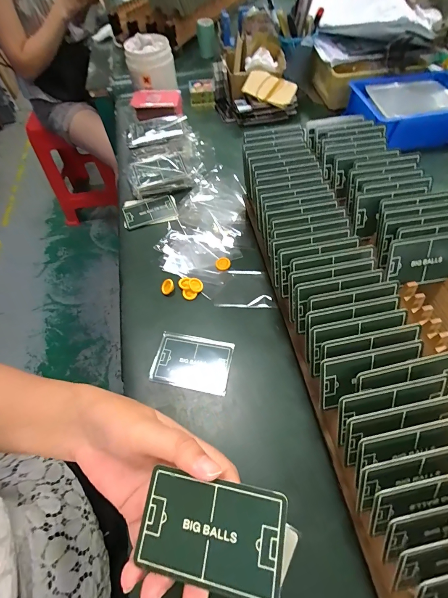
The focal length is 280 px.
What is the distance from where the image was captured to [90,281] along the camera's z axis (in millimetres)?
1299

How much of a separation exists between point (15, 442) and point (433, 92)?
82.7 cm

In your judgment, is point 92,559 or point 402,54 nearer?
point 92,559

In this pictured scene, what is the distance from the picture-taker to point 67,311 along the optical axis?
4.147 feet

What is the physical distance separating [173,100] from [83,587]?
0.740 metres

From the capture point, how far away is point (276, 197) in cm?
31.5

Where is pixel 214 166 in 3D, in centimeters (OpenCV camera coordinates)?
(-1.7, -23.8, 51.3)

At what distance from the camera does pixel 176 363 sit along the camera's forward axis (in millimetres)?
332

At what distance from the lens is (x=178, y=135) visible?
1.646ft

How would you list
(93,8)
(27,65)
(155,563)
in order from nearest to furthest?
(155,563)
(93,8)
(27,65)

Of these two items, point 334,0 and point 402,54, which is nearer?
point 402,54

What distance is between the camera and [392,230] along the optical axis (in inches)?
11.44

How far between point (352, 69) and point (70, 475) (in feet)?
2.745

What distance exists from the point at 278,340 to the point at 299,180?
0.190 m

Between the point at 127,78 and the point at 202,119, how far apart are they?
232 millimetres

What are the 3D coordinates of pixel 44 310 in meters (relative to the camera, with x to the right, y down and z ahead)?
(-0.793, 0.053, 1.257)

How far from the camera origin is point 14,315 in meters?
1.323

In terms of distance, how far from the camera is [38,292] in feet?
4.420

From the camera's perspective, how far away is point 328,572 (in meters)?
0.234

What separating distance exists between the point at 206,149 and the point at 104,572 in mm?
658

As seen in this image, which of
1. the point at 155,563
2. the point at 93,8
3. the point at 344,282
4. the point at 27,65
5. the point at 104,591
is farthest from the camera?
the point at 27,65

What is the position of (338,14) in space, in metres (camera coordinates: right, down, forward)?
(0.252, -0.626, 0.628)

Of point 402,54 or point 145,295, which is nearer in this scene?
point 145,295
